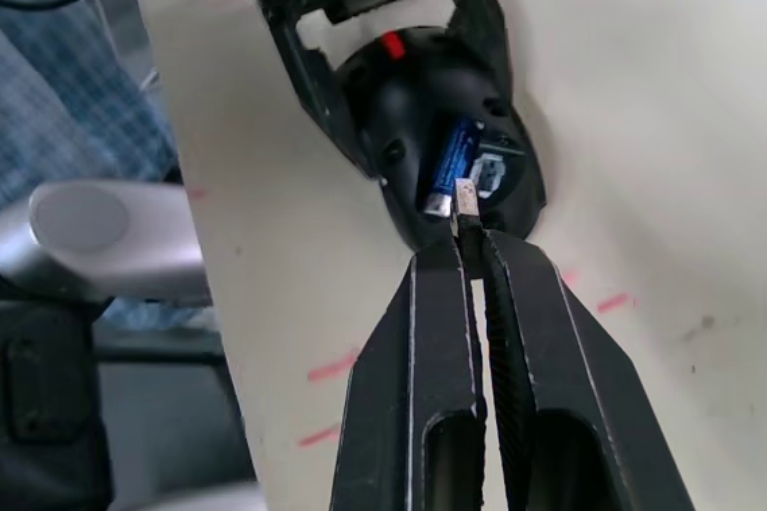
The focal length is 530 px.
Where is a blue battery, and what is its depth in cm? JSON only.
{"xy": [461, 144], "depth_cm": 19.2}
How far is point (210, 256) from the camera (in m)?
0.220
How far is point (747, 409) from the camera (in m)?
0.168
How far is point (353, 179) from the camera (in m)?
0.225
